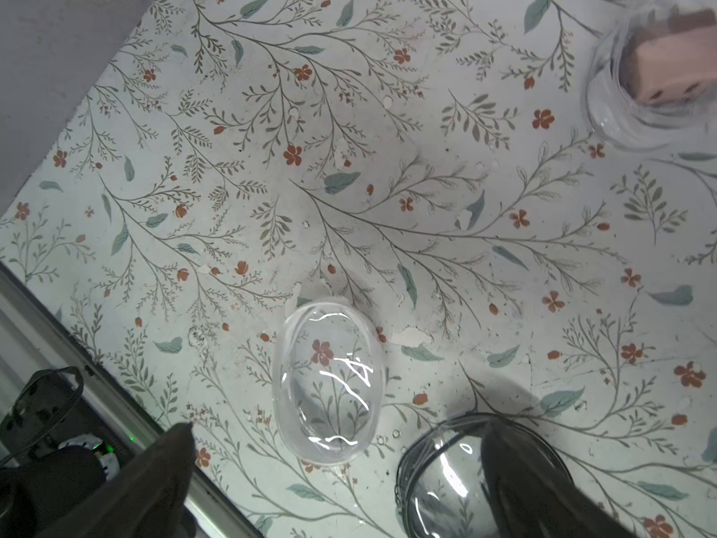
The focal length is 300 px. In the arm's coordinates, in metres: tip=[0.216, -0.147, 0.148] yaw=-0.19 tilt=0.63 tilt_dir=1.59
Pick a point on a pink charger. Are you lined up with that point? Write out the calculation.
Pink charger: at (667, 61)
Spot straight below the gripper: (372, 363)
Gap right in the image ≈ 0.203 m
Gap up in the image ≈ 0.192 m
Image right, in the arm's axes = (cos(yaw), sin(yaw)) = (cos(-0.19), sin(-0.19)) = (0.982, -0.189)
Image up, in the arm's axes = (-sin(yaw), cos(yaw)) = (0.189, 0.982)
Move = gap right × image right + gap up × image up = 0.203 × (0.982, -0.189) + 0.192 × (0.189, 0.982) = (0.236, 0.150) m
New position = tip + move = (0.216, -0.147) + (0.236, 0.150) = (0.452, 0.003) m
Distance to move = √(0.236² + 0.150²) = 0.280 m
Lined up (within 0.02 m)? 0.280 ≥ 0.02, so no
